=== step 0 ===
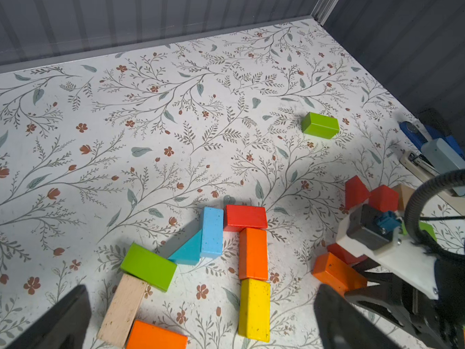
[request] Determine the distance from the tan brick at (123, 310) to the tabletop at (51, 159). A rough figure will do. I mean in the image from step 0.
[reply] 22 cm
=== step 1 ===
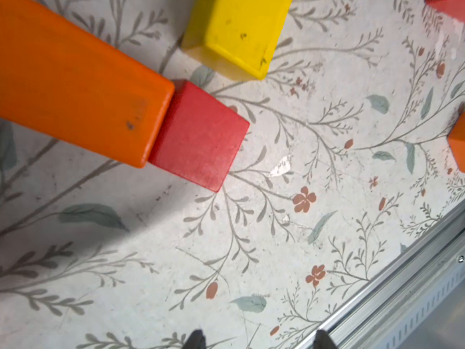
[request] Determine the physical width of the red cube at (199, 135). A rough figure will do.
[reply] 3 cm
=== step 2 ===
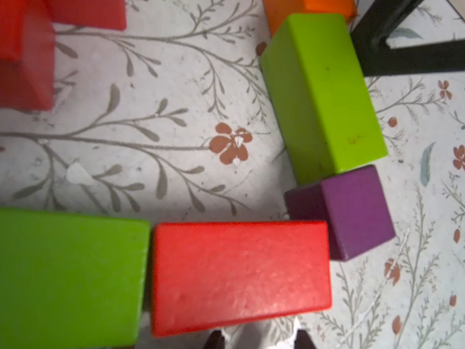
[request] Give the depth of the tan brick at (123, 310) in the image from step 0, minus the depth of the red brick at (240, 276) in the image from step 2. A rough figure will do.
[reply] 16 cm
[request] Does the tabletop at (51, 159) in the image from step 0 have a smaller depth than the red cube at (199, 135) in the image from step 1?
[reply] no
